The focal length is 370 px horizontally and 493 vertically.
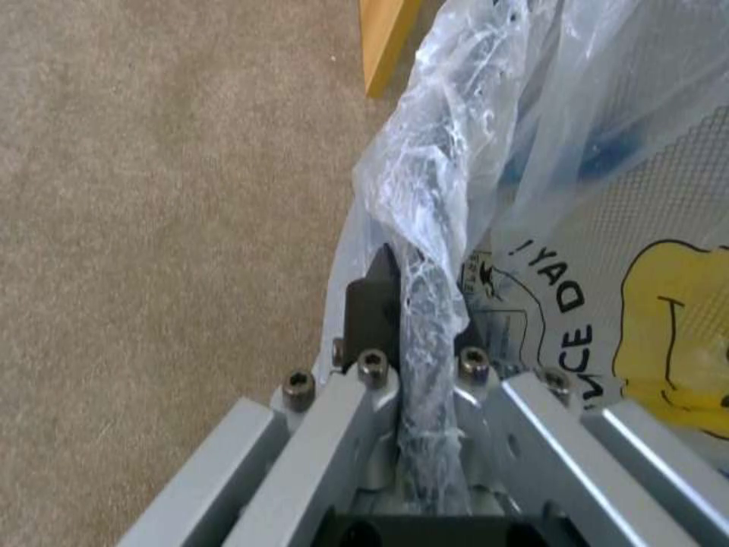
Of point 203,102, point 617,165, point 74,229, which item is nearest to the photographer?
point 617,165

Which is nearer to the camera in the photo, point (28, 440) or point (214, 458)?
point (214, 458)

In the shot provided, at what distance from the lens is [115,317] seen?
372 millimetres

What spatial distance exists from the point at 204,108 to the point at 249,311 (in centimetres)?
21.3

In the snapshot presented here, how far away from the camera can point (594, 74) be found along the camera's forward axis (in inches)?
6.75

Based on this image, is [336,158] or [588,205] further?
[336,158]

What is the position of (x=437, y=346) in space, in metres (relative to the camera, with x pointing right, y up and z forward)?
(0.020, -0.016, 0.106)

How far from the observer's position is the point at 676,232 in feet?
0.63

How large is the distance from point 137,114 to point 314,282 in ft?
0.86

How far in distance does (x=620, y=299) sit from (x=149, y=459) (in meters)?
0.40

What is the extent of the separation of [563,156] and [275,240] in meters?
0.34

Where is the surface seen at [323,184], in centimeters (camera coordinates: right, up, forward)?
(-5.9, 9.1, 50.5)

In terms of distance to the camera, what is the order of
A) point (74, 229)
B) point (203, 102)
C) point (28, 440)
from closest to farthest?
point (28, 440), point (74, 229), point (203, 102)

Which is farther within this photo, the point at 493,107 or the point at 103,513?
the point at 103,513

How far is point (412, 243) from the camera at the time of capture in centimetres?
11.3

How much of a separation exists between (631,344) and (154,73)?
53.9 cm

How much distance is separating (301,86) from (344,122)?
0.238ft

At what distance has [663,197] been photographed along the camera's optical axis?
0.19 meters

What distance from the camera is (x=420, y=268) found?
0.11 m

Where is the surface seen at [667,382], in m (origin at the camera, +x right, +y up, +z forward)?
(0.165, -0.045, 0.202)

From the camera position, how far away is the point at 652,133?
0.18 meters

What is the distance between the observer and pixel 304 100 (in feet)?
1.76

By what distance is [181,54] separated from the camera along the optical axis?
19.12 inches
